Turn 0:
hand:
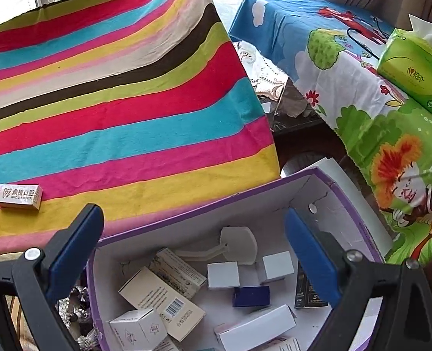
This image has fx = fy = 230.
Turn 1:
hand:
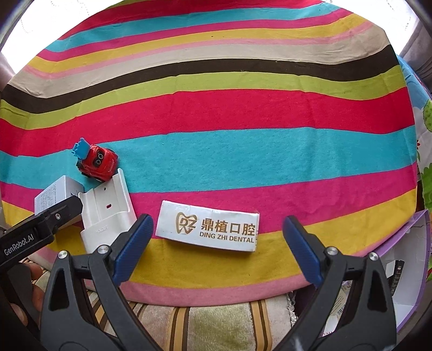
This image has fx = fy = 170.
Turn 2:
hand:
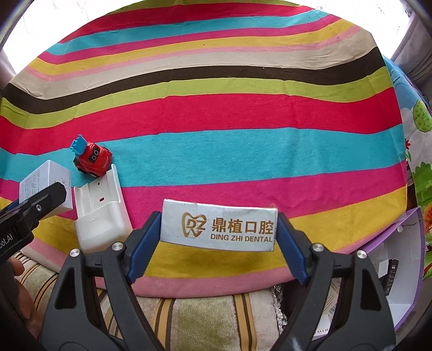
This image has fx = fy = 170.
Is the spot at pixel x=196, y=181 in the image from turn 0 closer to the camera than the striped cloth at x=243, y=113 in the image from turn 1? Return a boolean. False
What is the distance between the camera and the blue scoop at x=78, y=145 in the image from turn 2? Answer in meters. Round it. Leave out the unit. 0.13
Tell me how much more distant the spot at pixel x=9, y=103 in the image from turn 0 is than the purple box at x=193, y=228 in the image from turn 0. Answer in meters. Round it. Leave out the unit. 0.06
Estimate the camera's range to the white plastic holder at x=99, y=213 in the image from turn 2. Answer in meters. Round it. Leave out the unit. 0.12
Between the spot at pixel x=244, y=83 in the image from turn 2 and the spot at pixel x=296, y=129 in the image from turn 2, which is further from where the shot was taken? spot at pixel x=244, y=83 in the image from turn 2
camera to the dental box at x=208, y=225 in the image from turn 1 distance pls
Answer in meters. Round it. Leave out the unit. 0.12
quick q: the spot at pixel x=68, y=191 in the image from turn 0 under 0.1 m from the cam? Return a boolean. False
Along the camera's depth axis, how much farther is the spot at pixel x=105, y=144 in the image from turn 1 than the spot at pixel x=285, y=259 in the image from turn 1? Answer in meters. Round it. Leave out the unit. 0.05
